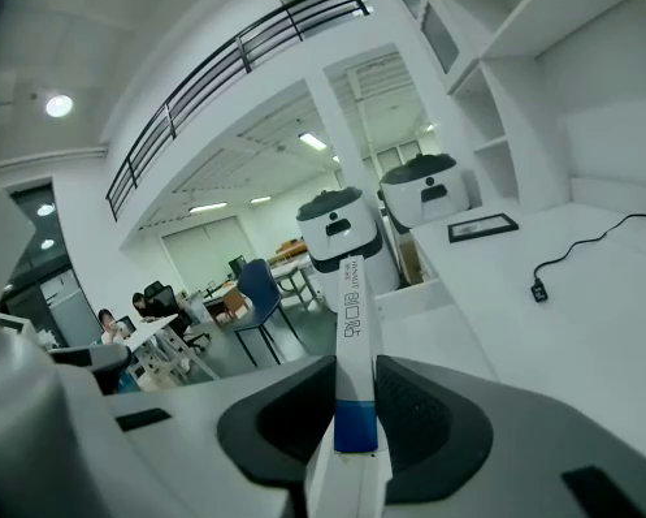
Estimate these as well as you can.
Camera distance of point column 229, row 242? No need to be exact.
548 centimeters.
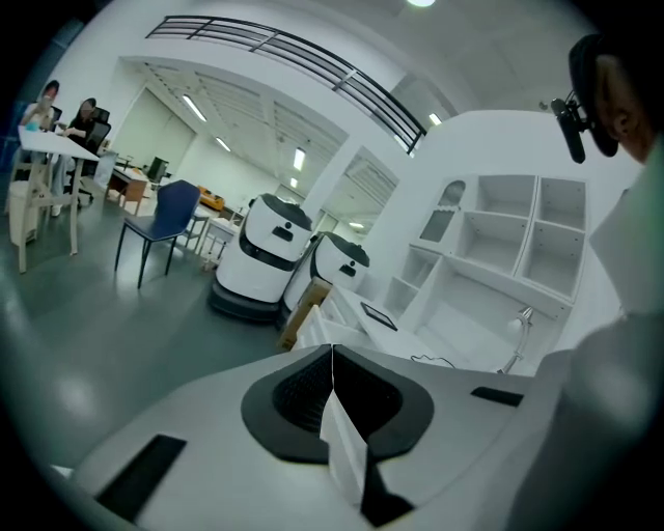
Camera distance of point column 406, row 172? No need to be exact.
193 centimeters.
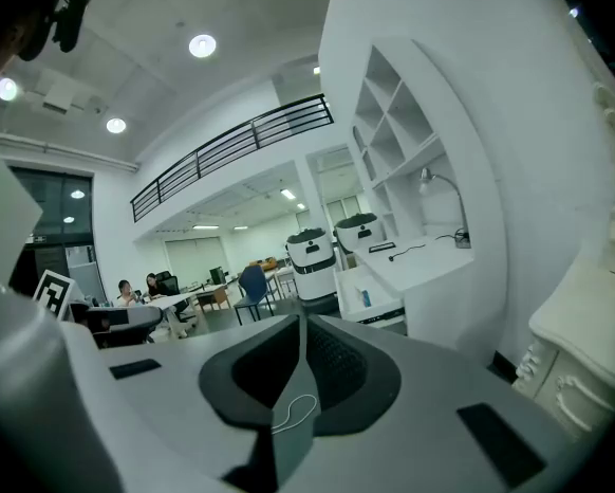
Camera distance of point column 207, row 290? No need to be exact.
312 centimeters.
